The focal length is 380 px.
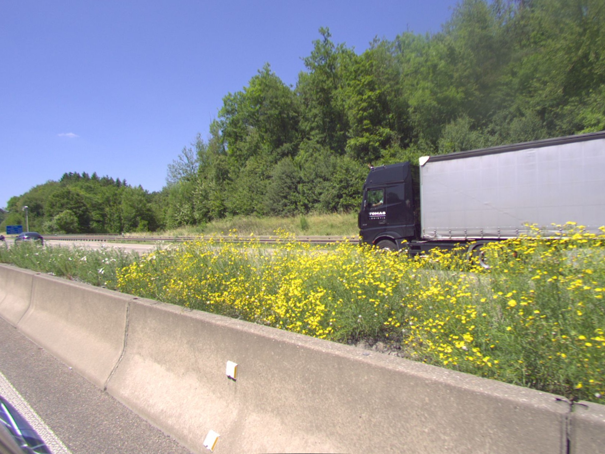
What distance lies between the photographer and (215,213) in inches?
1841

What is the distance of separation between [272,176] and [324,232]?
15197mm

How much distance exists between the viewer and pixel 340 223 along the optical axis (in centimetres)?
3102

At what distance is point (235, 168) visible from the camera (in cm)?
5258

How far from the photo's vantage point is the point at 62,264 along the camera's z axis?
7526 mm

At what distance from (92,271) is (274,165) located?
37.2 meters

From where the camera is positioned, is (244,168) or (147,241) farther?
(244,168)

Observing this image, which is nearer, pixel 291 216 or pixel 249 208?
pixel 291 216

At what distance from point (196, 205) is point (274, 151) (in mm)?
12578

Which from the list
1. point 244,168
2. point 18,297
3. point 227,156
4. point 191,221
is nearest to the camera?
point 18,297

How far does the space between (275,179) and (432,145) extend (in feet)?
51.7

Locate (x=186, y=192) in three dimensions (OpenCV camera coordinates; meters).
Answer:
(-16.38, -4.85, 53.66)

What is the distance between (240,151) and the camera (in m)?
56.2

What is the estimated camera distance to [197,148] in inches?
2361

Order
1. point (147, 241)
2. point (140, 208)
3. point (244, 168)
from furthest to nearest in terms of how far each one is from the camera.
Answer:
point (140, 208)
point (244, 168)
point (147, 241)

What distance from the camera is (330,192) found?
34.5 meters

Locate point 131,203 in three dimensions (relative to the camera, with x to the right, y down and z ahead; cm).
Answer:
(-3018, -407, 6697)

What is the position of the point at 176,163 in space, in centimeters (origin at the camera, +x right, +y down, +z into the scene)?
(-2450, -1203, 7371)

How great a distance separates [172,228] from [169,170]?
24.8m

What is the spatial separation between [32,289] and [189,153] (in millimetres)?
71453

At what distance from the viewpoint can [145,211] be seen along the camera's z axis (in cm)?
6765

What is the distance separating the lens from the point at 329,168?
36.1 metres

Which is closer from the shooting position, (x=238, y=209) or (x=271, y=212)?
(x=271, y=212)
